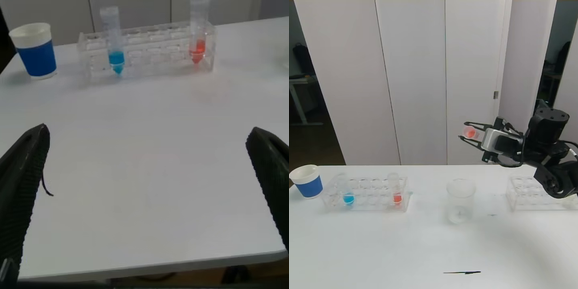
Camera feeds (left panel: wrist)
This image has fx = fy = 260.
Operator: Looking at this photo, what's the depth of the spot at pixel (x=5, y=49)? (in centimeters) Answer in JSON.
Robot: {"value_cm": 276.6}
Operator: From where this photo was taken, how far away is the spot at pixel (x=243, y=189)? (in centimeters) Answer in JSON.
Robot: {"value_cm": 28.2}
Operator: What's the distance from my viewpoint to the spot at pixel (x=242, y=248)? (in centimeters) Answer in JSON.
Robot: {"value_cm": 23.3}
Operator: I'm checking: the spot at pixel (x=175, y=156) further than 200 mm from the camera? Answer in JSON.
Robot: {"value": true}
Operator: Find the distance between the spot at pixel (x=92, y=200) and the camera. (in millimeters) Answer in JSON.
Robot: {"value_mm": 279}
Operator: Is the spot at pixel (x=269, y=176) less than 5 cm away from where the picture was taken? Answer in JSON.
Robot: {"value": false}
